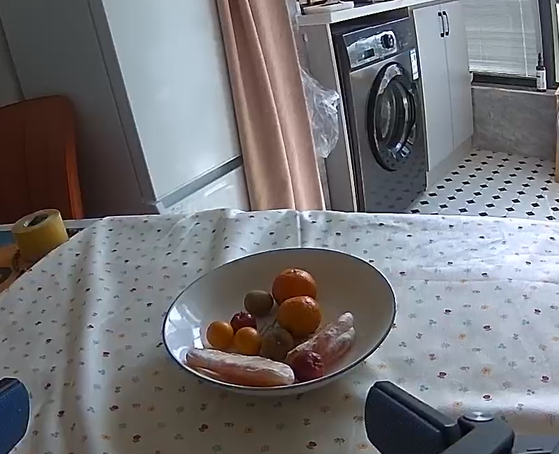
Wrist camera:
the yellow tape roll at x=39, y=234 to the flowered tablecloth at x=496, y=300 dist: 613 millimetres.
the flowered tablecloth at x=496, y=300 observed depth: 476 millimetres.
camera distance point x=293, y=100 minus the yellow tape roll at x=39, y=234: 794 millimetres.
